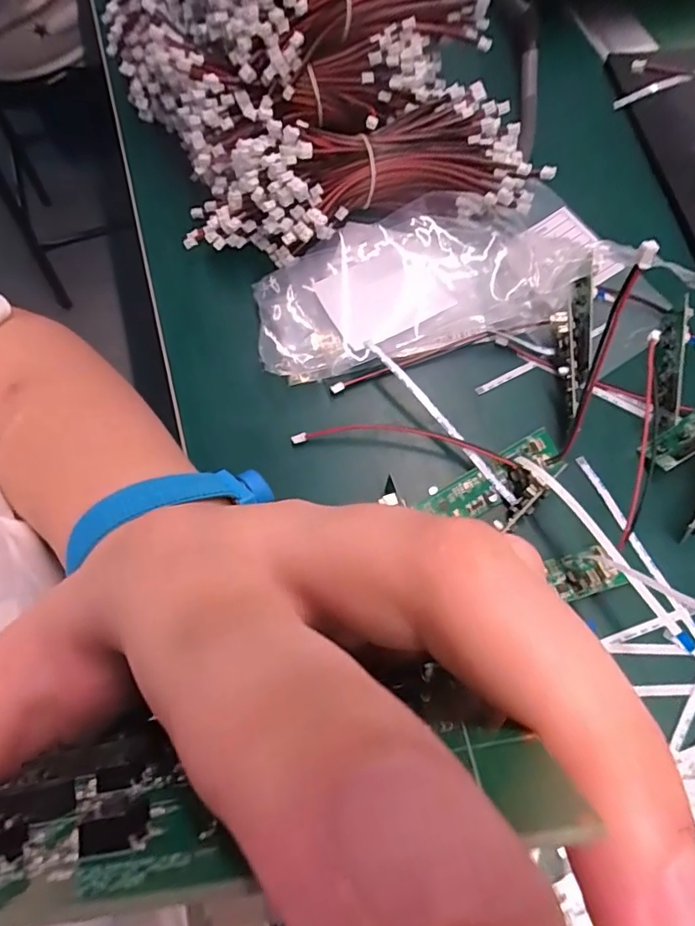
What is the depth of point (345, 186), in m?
0.290
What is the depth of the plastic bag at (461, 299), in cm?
30.7
